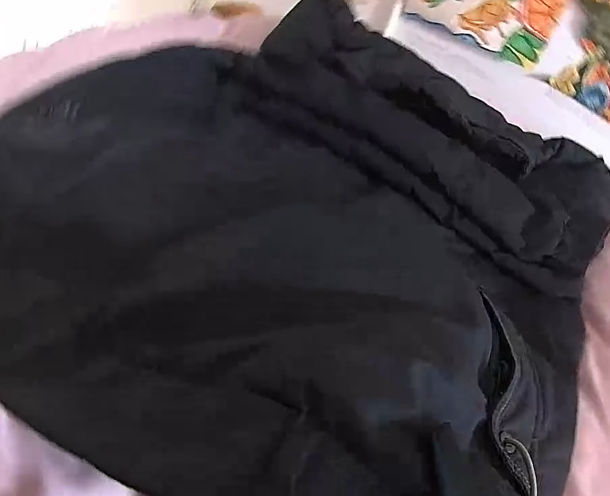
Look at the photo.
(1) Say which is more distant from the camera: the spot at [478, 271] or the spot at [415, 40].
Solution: the spot at [415, 40]
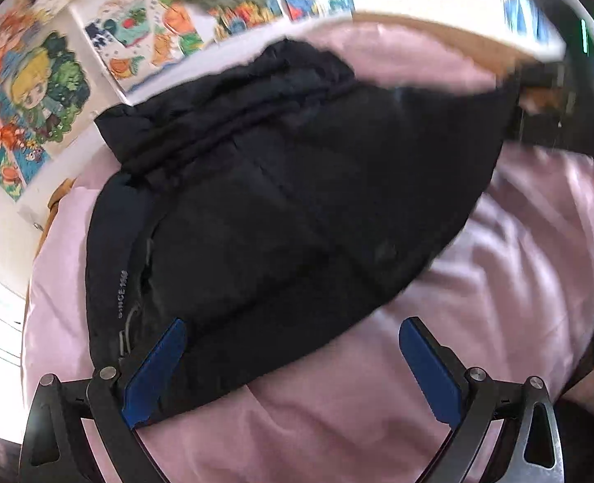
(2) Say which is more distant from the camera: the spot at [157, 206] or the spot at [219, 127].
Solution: the spot at [219, 127]
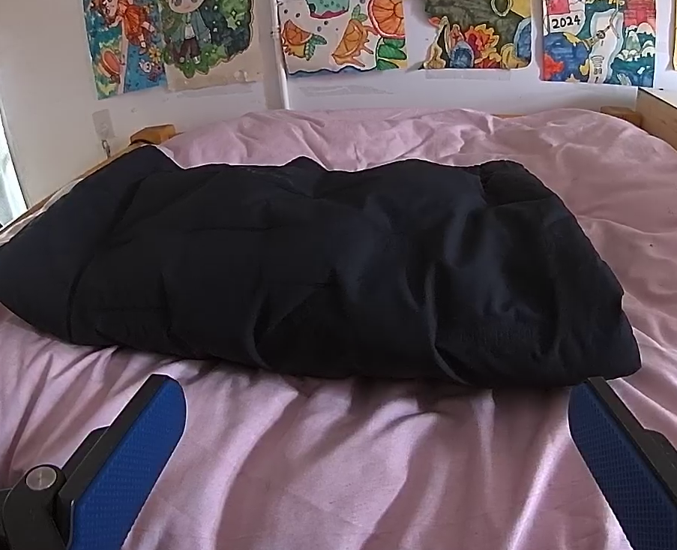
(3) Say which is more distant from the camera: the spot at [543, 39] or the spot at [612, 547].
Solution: the spot at [543, 39]
